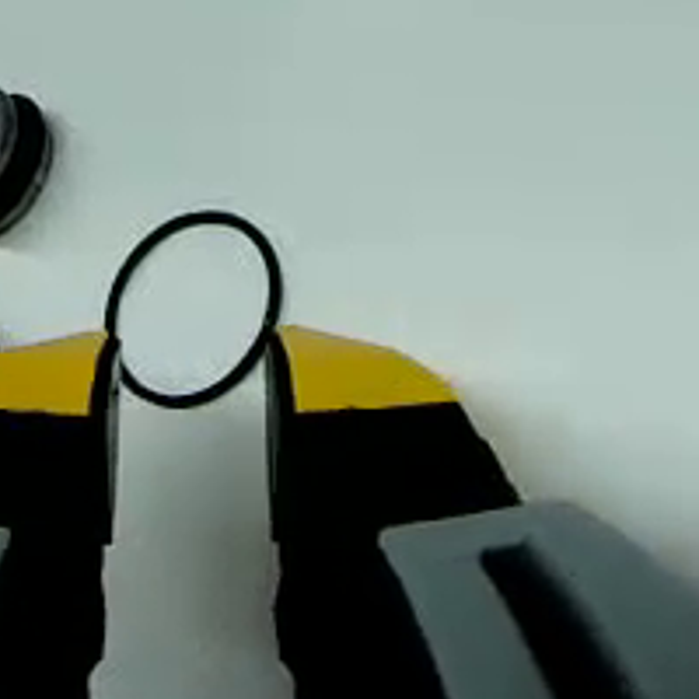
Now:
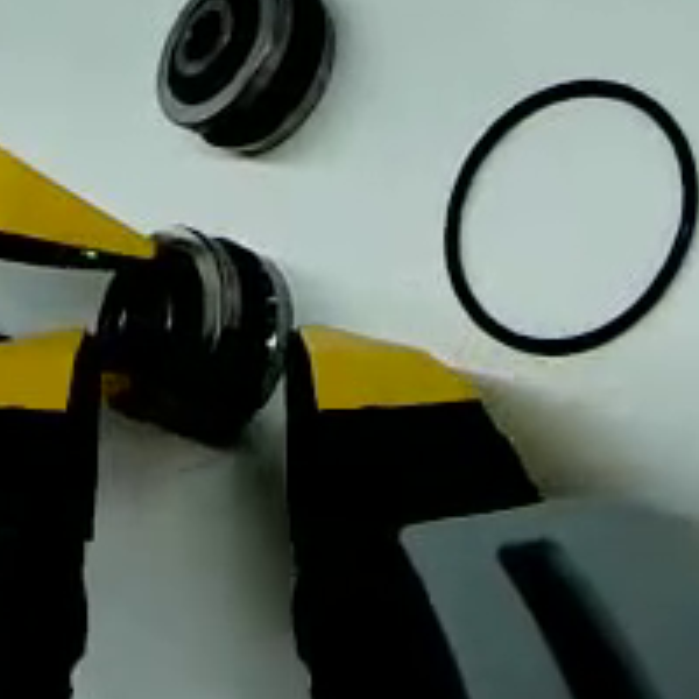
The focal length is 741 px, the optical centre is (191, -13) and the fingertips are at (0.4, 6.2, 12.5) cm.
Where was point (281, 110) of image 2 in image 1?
[5, 204]
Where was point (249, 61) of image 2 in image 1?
out of view
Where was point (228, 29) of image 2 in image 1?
out of view
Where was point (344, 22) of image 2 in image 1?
[62, 140]
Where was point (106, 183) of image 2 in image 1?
out of view
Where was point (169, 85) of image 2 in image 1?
out of view
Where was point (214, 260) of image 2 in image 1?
out of view
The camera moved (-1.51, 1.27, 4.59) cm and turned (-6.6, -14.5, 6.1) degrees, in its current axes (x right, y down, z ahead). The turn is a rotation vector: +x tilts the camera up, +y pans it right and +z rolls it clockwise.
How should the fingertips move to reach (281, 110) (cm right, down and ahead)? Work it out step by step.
Same point in image 1: (5, 204)
Lens distortion: too large to triangulate
Estimated depth ≈ 15.5 cm
Right of the camera = (x - centre x) · depth / focal length = (281 - 191) · 15.5 / 741 = 1.9 cm
Down from the camera = (y - centre y) · depth / focal length = (110 - (-13)) · 15.5 / 741 = 2.6 cm
Offset = (right, down, depth) - fingertips = (1.9, 2.6, 15.5) - (0.4, 6.2, 12.5) = (1.5, -3.6, 3.0) cm
If I closed now, would that point be between the fingertips? no
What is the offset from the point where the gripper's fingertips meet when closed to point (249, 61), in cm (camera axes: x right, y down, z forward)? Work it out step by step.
Same point in image 1: out of view, so can't triangulate
Estimated depth ≈ 15.3 cm
Right of the camera = (x - centre x) · depth / focal length = (249 - 191) · 15.3 / 741 = 1.2 cm
Down from the camera = (y - centre y) · depth / focal length = (61 - (-13)) · 15.3 / 741 = 1.5 cm
Offset = (right, down, depth) - fingertips = (1.2, 1.5, 15.3) - (0.4, 6.2, 12.5) = (0.8, -4.7, 2.8) cm
If I closed now, would that point be between the fingertips? no
